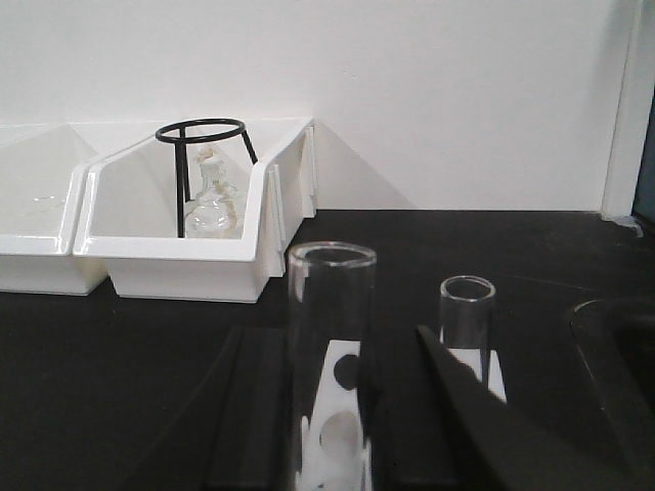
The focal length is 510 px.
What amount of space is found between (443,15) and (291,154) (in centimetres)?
20.5

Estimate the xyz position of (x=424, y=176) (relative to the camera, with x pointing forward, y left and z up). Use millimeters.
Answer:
(575, -110, 60)

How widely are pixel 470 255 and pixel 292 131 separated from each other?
0.21 meters

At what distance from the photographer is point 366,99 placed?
551 mm

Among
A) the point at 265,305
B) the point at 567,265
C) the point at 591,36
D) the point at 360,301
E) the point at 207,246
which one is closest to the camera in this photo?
the point at 360,301

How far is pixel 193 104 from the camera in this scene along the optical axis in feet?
1.93

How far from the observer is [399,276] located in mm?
450

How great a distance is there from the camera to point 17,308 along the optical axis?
0.44 metres

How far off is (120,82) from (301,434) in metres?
0.58

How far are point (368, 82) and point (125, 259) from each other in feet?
1.00

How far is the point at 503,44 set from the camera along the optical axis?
506 millimetres

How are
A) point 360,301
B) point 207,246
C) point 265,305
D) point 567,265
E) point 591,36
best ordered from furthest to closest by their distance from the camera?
1. point 591,36
2. point 567,265
3. point 265,305
4. point 207,246
5. point 360,301

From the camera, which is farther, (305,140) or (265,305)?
(305,140)

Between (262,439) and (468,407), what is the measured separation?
0.03 m

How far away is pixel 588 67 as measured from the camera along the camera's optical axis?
1.643ft

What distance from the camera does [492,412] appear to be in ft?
0.25

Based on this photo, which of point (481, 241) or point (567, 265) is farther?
point (481, 241)

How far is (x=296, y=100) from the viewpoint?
0.56 meters

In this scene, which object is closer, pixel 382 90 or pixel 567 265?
pixel 567 265

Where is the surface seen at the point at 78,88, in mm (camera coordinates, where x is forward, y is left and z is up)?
(605, 293, 167)

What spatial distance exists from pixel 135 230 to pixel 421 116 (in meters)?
0.31

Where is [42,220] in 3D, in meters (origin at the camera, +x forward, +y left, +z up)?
(0.566, 0.313, 0.010)

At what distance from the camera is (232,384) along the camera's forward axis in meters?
0.09
